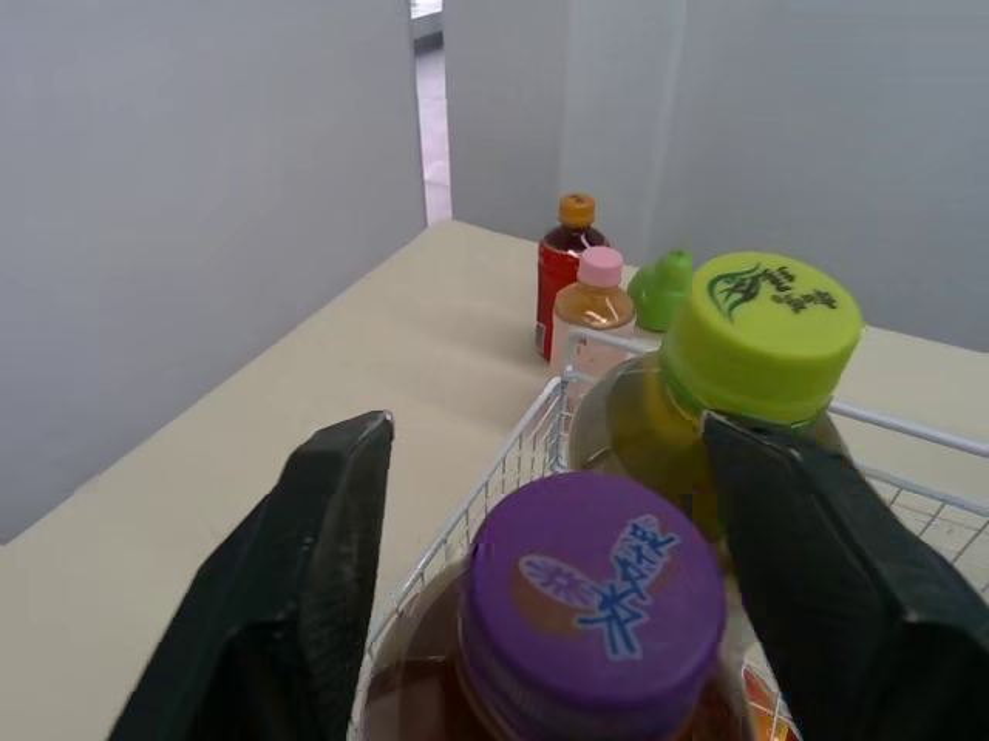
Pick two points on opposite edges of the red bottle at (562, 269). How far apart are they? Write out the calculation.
Actual size ≈ 11.7 cm
Opposite edges: (536, 326), (594, 201)
Apparent size = √((594 − 536)² + (326 − 201)²) = 138 px
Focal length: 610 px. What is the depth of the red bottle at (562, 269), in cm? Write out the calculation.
Depth = focal length × actual size ÷ apparent size = 610 × 11.7 ÷ 138 = 51.7 cm
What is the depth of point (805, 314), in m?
0.096
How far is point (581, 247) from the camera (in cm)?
49.0
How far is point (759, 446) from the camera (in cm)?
8.3
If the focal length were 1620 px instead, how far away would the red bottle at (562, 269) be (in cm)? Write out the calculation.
Depth = focal length × actual size ÷ apparent size = 1620 × 11.7 ÷ 138 = 137.3 cm
